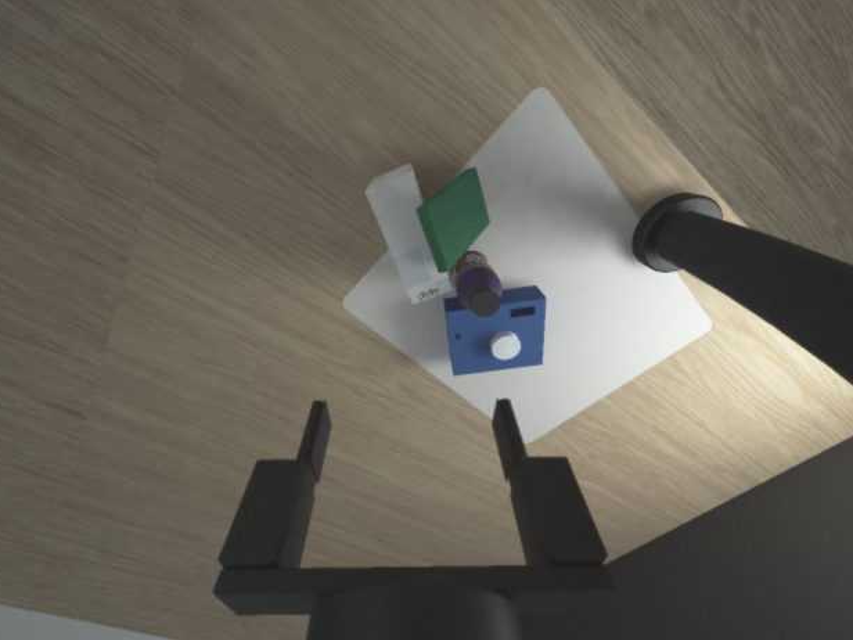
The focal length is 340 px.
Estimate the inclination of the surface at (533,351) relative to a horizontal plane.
Approx. 0°.

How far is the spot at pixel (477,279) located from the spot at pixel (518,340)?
Approx. 118 mm.

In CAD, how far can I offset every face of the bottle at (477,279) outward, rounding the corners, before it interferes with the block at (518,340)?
Approx. 11 mm.

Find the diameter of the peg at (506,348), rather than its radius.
Approx. 36 mm.

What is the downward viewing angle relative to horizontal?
Approx. 61°.

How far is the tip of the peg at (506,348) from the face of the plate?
Approx. 12 mm.

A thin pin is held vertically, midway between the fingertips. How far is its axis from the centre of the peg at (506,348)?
Approx. 180 mm.

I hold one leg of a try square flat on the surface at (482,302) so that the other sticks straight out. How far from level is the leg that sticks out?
Approx. 89°.

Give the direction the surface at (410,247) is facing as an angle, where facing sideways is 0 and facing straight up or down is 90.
Approx. 90°.

